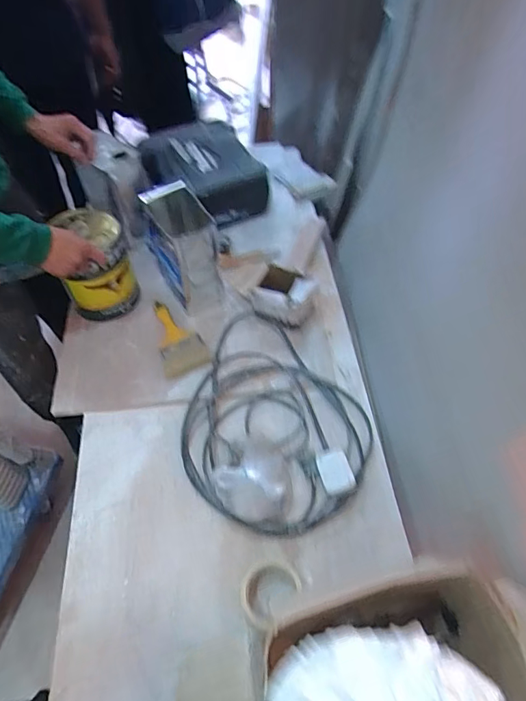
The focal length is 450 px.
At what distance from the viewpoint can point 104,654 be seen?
704 mm

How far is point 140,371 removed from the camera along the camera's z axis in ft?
3.25

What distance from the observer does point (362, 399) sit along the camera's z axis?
100.9cm

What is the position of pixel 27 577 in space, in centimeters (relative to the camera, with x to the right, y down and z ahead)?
(-63.1, 60.7, 120.1)

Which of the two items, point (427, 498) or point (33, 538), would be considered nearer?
point (33, 538)

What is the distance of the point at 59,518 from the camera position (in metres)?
1.27

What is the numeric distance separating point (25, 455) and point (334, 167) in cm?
132.9

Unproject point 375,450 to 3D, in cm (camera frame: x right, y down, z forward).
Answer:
(21.8, 19.3, 87.5)

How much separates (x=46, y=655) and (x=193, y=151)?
132.9 centimetres

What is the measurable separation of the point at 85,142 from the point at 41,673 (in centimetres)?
121.9

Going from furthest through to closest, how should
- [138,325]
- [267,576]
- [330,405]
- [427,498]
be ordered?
[427,498]
[138,325]
[330,405]
[267,576]

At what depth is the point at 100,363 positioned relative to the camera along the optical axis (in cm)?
101.1

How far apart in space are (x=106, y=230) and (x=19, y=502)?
2.475 feet

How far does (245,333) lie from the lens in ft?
3.40

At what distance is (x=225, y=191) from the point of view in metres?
1.18

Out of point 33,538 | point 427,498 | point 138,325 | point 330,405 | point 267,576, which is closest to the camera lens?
point 267,576

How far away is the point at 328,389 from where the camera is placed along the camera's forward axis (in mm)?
952

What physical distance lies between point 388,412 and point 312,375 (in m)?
0.67

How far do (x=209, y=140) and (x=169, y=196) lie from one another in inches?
14.48

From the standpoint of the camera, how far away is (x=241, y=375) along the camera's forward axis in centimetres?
96.5

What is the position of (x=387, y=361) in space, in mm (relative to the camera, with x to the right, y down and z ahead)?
(425, 38, 1546)

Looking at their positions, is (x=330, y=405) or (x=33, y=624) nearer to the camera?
(x=330, y=405)

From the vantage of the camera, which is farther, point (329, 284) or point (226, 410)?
point (329, 284)
